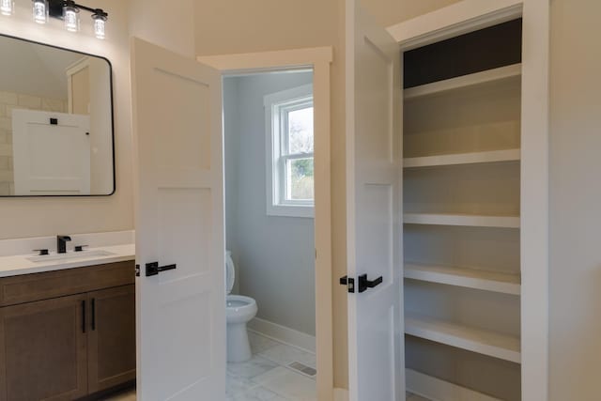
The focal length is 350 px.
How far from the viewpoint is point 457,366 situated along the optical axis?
2.10 meters

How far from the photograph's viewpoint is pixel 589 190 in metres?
1.28

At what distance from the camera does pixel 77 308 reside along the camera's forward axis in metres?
2.04

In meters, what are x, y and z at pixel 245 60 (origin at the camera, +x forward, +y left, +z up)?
(2.14, 0.33, 0.85)

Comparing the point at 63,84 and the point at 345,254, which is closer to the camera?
the point at 345,254

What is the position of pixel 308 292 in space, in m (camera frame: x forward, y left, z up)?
(2.94, -0.07, -0.77)

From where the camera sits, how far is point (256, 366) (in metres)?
2.65

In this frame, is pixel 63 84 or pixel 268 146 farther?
pixel 268 146

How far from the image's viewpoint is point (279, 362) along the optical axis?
272 centimetres

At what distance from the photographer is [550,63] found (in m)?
1.35

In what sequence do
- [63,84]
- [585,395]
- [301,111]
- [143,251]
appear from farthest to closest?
[301,111] > [63,84] > [143,251] > [585,395]

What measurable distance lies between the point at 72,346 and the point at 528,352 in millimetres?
2308

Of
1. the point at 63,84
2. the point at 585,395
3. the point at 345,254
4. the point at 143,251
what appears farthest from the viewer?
the point at 63,84

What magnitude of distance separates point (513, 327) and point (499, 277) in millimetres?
328

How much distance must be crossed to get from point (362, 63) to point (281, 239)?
6.56 ft

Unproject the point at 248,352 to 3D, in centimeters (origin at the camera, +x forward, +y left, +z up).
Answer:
(279, 41, -120)

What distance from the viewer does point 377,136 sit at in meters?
1.52

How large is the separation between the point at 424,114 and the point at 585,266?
1.21 m

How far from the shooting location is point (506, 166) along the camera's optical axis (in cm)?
189

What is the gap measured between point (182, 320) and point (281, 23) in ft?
5.92

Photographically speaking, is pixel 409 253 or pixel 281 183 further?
pixel 281 183

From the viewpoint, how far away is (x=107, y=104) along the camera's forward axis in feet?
8.85

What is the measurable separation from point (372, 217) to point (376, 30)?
78 centimetres
